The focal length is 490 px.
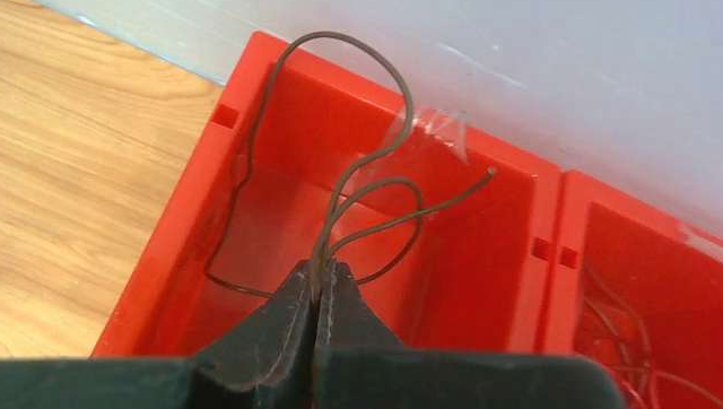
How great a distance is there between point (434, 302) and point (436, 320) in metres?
0.011

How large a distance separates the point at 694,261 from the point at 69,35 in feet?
0.935

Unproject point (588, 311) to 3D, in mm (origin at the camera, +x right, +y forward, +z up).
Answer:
(112, 245, -53)

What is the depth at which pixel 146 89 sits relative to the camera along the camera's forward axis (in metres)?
0.225

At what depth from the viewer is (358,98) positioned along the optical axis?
0.164 meters

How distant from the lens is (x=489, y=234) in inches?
7.55

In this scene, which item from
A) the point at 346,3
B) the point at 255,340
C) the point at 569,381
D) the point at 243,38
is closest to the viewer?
the point at 569,381

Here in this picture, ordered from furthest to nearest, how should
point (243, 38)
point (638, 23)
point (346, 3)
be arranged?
point (243, 38)
point (346, 3)
point (638, 23)

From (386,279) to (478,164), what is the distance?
7.6 cm

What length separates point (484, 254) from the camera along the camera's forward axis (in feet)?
0.621

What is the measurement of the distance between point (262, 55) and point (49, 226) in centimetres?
11.8

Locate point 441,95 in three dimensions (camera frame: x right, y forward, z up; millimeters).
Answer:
(31, 193, 43)

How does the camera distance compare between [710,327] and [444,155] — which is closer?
[444,155]

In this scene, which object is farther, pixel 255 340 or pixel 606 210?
pixel 606 210

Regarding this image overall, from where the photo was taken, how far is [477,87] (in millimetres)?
183

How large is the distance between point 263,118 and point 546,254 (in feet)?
0.377

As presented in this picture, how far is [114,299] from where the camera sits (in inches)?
7.53

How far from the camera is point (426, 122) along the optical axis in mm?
168

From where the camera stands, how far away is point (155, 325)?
133 mm

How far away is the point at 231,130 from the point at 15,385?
0.403ft

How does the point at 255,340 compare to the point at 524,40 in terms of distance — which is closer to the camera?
the point at 255,340

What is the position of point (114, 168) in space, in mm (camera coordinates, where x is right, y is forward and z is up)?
(-109, 208, 16)

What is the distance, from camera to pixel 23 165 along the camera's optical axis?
0.647 ft
